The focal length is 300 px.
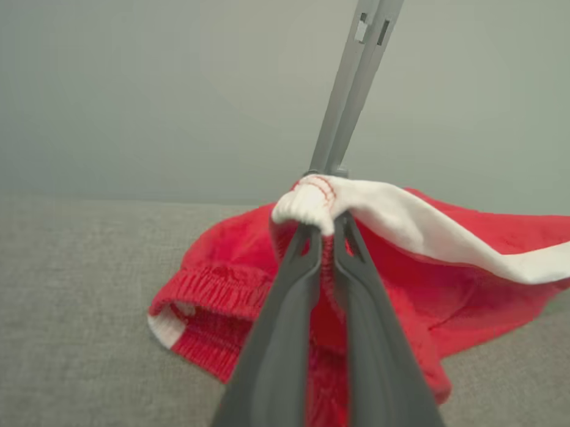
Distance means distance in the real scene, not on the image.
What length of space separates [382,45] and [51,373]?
49.8cm

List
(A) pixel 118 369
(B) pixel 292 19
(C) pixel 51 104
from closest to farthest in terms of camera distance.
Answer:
(A) pixel 118 369 → (B) pixel 292 19 → (C) pixel 51 104

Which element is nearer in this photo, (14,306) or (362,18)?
(14,306)

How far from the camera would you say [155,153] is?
1.595 feet

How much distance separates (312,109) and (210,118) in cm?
15.8

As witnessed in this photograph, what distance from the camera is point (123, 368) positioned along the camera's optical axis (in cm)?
13.9

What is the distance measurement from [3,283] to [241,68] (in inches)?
14.17

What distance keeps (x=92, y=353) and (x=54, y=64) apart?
41.0 centimetres

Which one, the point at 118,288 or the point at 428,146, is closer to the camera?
the point at 118,288

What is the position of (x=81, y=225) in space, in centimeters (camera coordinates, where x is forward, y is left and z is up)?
(20.3, 13.0, -0.8)

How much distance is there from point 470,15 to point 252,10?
1.069 ft

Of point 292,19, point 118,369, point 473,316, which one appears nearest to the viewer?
point 118,369

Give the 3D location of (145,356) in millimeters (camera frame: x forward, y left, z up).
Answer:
(145, 64, -66)

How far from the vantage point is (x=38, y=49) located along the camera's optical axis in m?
0.38

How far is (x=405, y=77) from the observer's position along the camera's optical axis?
0.46 m

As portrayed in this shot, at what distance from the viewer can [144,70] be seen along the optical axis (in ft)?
1.34

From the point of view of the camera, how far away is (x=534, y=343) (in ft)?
0.64

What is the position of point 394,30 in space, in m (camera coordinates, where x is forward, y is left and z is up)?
(0.416, -0.162, 0.273)

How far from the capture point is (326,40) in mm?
403

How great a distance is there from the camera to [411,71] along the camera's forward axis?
45.8 cm

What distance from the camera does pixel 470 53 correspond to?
0.44 metres

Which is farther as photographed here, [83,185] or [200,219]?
[83,185]

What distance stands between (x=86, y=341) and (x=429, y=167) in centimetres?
60.9
